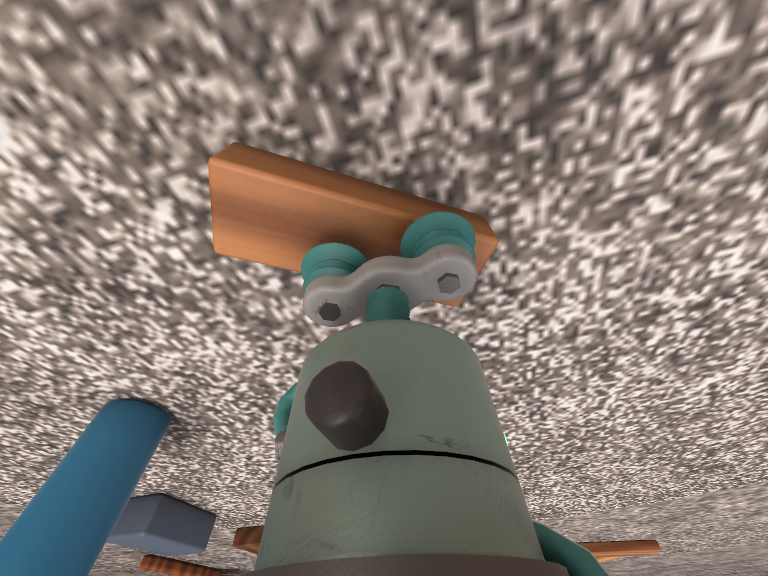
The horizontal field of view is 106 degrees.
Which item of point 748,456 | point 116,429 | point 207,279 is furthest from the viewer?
point 748,456

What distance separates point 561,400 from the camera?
0.31m

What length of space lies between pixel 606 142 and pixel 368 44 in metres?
0.12

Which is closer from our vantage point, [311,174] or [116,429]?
[311,174]

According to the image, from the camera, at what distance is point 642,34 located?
12.1cm

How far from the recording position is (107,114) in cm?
13.5

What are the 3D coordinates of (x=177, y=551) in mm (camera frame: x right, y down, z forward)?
(-347, 442, 491)

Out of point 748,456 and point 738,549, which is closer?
point 748,456

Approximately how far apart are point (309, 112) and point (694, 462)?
26.23 inches

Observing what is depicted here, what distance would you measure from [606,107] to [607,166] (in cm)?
3.0

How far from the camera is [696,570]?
1.21 meters

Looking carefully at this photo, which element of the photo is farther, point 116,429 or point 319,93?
point 116,429

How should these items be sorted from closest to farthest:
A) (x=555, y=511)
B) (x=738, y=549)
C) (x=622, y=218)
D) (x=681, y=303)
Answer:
(x=622, y=218)
(x=681, y=303)
(x=555, y=511)
(x=738, y=549)

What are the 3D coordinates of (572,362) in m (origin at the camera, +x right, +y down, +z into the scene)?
(0.172, 0.068, 0.266)

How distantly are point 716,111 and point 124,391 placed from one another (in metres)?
0.47

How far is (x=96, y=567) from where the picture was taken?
0.87m

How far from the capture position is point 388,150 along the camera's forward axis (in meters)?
0.15

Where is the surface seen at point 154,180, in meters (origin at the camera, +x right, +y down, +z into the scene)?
(-0.122, -0.057, 0.155)

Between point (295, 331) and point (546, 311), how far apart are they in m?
0.20

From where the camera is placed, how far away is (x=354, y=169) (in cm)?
15.3

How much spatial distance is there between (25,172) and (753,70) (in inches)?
13.84

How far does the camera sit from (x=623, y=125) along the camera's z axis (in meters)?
0.14

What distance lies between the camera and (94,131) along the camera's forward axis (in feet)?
0.46
